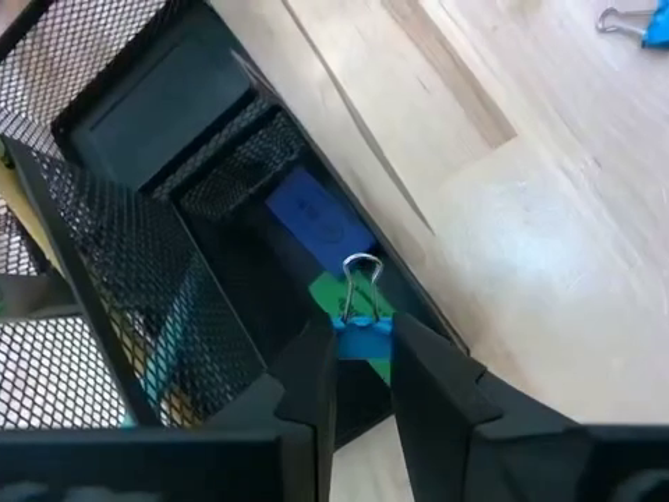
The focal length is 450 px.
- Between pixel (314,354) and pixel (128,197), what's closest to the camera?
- Pixel (314,354), by the look of it.
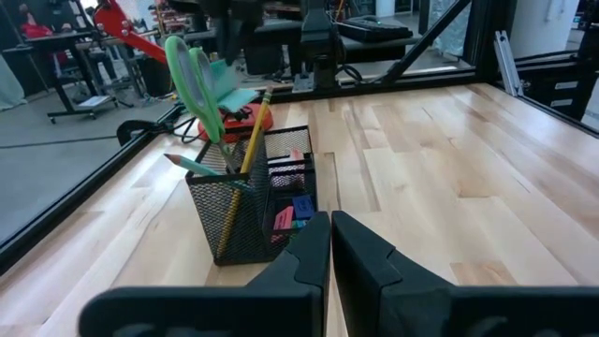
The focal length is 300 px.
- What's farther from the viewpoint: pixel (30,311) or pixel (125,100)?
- Farther: pixel (125,100)
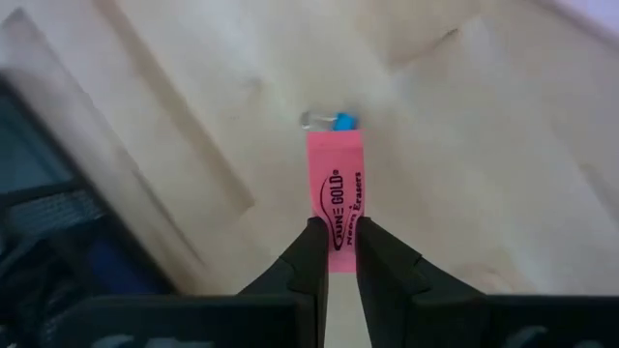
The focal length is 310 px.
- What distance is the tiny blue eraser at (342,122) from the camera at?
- It's about 14.7 cm away.
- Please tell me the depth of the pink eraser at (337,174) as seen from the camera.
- The pink eraser at (337,174) sits about 11.2 cm away.
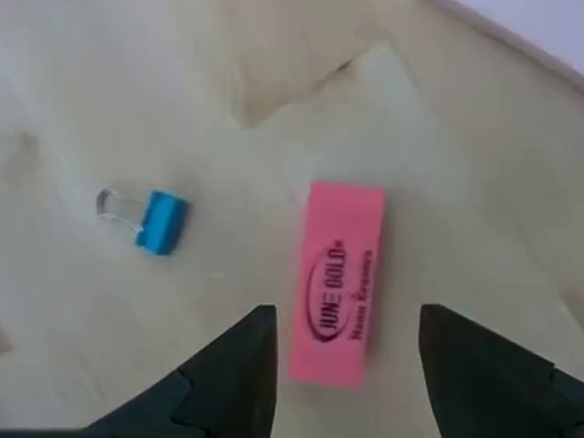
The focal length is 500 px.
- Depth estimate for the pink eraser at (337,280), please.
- The pink eraser at (337,280) sits about 13.2 cm away.
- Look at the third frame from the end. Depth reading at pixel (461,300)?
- 3.5 cm, roughly.
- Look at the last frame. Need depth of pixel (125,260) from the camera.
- Around 14.3 cm.
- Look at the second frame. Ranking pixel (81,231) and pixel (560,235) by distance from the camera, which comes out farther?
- Probably pixel (81,231).
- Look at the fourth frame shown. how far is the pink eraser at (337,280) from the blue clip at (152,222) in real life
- It's about 5.2 cm.
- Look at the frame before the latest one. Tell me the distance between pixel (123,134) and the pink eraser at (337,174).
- 12.8 cm
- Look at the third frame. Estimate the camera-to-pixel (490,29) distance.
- Close to 13.8 cm.
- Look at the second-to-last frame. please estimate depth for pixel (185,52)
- Around 15.9 cm.
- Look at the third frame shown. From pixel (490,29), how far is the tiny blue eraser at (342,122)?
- About 7.7 cm, straight-line.
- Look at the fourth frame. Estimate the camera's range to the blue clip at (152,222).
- Approximately 13.6 cm.
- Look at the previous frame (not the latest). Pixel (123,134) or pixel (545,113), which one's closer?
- Pixel (545,113), by the look of it.
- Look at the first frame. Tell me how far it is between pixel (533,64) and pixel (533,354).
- That's roughly 10.9 cm.
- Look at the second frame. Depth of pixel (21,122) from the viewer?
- Around 325.0 cm.
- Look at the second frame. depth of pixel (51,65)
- The depth is 327.2 cm.
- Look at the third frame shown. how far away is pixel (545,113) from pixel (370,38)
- About 8.5 cm apart.
